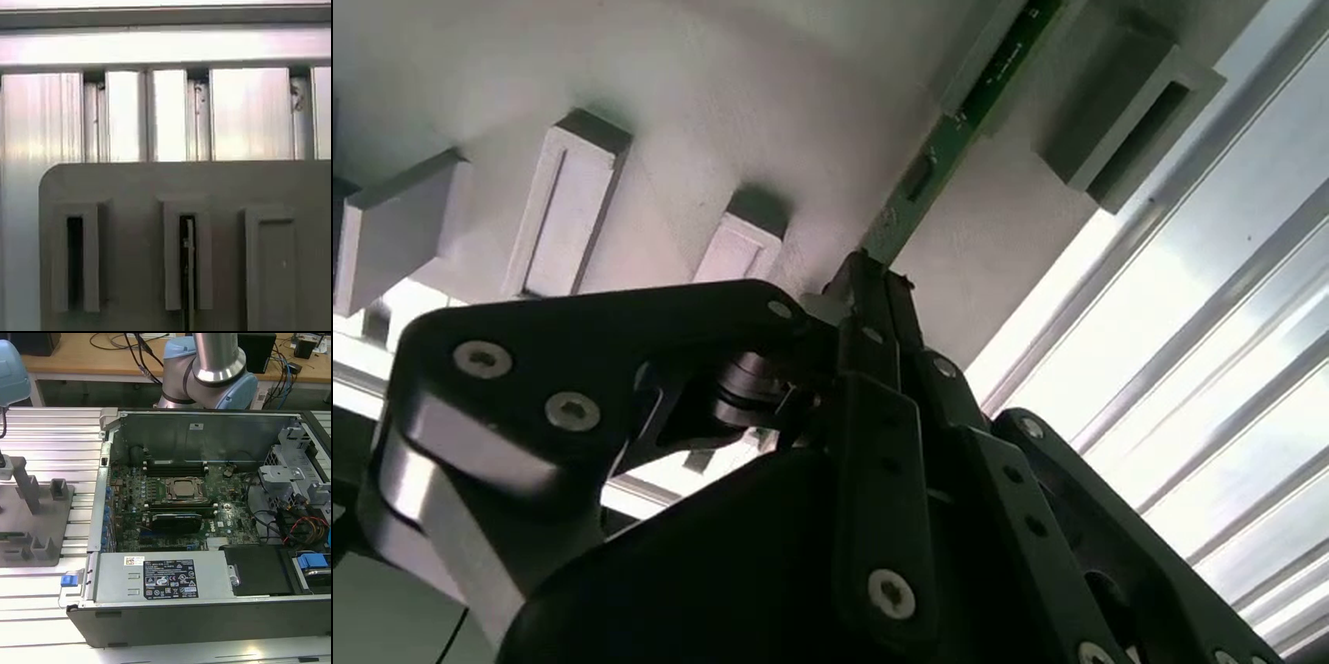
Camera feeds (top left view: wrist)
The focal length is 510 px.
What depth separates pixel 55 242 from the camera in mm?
162

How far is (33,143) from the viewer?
193 mm

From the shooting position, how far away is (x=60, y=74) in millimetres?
196

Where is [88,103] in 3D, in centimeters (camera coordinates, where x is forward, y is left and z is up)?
(20.0, 3.0, 2.4)

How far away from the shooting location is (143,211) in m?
0.184

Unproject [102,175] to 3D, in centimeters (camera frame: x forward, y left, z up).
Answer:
(18.6, 2.3, -0.4)

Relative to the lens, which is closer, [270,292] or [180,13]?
[270,292]

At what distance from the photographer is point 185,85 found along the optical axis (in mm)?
199

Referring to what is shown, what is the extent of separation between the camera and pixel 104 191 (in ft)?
0.607

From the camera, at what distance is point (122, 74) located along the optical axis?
0.649 feet

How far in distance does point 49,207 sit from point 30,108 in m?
0.039

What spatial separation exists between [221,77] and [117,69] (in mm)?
40

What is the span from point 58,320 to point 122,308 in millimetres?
24

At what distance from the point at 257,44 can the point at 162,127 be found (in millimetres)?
49

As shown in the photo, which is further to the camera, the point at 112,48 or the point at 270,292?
the point at 112,48

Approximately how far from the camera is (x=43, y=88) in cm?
19.6

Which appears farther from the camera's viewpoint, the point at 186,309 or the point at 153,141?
the point at 153,141

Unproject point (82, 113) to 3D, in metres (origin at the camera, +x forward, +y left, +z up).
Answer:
(0.196, 0.032, 0.020)

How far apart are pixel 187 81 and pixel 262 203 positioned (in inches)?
2.20

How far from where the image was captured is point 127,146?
0.195 meters

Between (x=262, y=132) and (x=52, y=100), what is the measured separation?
3.21 inches
